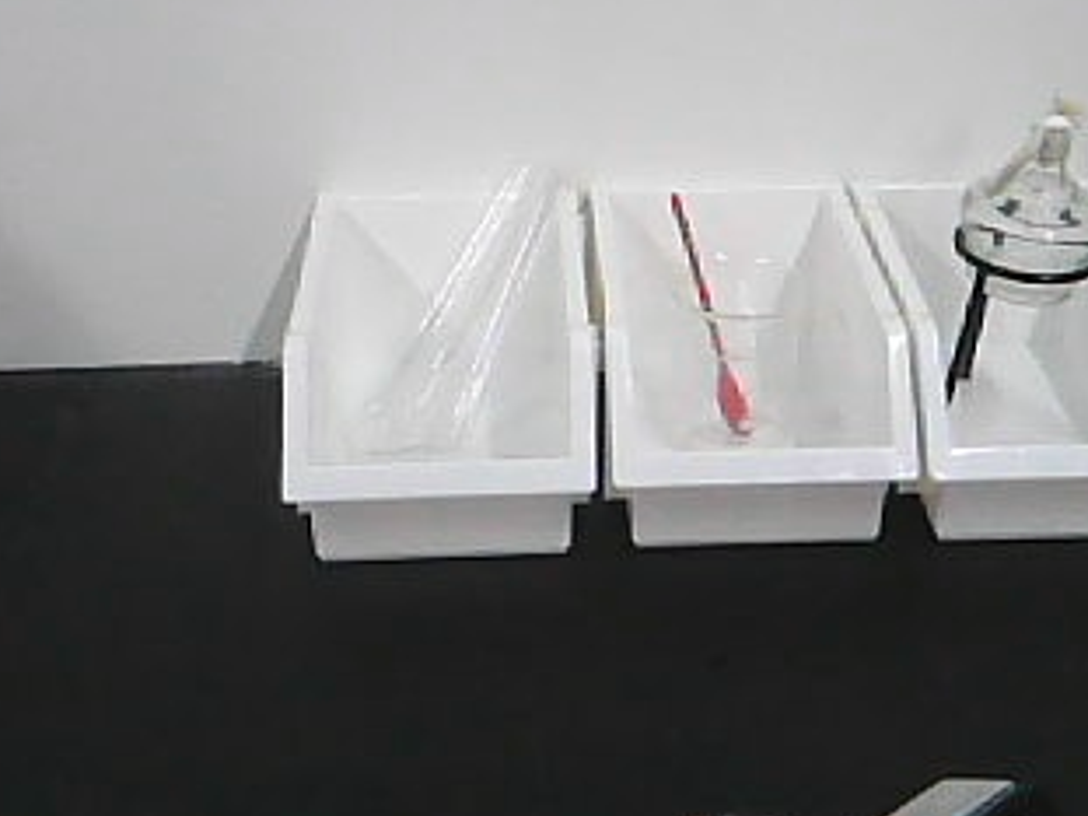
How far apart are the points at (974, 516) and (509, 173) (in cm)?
33.9
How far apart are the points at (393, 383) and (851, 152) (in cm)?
30.7
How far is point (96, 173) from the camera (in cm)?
101.0
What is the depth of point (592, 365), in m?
0.867
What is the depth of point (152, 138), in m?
0.998
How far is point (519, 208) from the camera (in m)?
1.025
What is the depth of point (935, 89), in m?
1.020
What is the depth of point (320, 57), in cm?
99.0
